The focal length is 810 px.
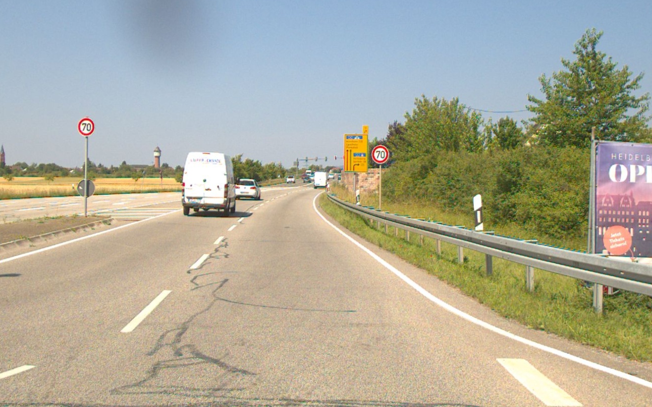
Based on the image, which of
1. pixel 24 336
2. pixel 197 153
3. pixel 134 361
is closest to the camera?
pixel 134 361

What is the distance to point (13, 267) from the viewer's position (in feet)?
45.0

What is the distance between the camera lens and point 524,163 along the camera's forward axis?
28.5m

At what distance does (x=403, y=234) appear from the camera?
23.6 meters

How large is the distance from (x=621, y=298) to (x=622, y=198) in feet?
4.60

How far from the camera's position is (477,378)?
6.62m

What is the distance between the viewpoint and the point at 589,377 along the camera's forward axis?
6649 millimetres

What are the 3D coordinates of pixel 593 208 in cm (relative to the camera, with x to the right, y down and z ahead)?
(365, 5, 1118)

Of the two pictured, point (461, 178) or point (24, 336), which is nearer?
point (24, 336)

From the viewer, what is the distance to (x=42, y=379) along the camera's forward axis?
20.8ft

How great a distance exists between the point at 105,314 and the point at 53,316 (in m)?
0.57

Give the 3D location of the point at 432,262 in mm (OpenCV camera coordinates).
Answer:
(2024, 1053, 15510)

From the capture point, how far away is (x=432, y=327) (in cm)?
876

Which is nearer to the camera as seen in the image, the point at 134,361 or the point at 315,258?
the point at 134,361

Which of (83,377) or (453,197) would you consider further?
(453,197)

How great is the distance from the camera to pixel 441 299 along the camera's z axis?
10.9 meters

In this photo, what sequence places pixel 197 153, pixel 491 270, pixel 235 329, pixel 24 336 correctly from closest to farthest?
pixel 24 336 → pixel 235 329 → pixel 491 270 → pixel 197 153

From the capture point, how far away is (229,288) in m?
11.7

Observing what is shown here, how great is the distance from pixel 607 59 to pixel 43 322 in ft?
85.6

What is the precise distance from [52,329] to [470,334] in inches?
168

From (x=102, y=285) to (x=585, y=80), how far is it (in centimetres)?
2160

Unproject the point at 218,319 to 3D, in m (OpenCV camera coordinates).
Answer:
(-1.19, 1.22, 9.04)

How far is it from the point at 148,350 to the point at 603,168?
696 cm
